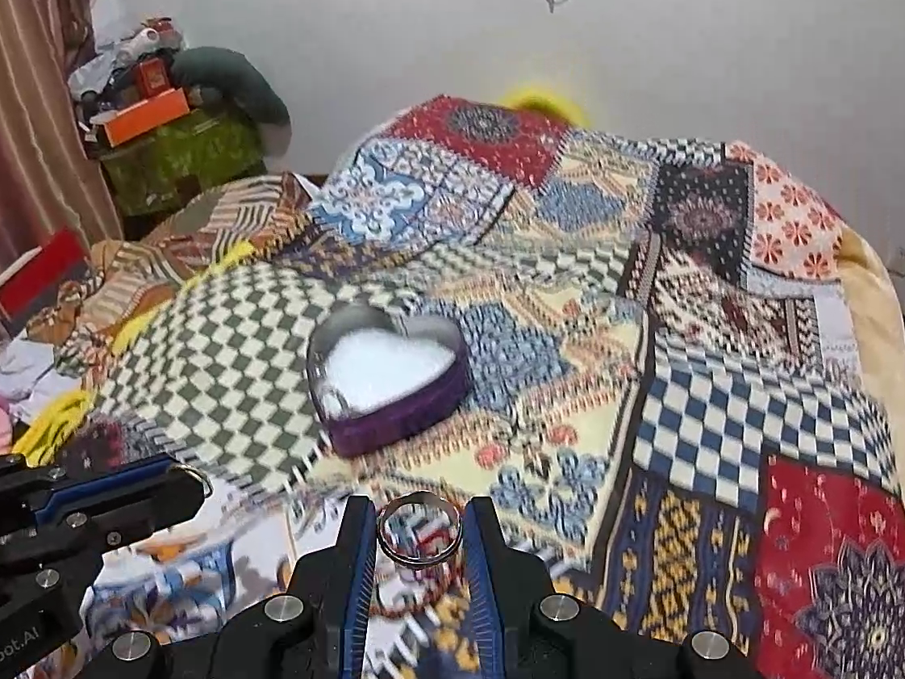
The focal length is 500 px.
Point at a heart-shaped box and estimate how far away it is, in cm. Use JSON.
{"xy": [353, 430], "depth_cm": 27.7}
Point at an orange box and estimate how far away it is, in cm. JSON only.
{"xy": [165, 106], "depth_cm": 124.2}
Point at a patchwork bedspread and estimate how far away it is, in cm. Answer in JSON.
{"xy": [690, 416], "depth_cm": 25.9}
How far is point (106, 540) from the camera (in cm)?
13.1
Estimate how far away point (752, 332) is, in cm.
37.4
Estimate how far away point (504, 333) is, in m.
0.338
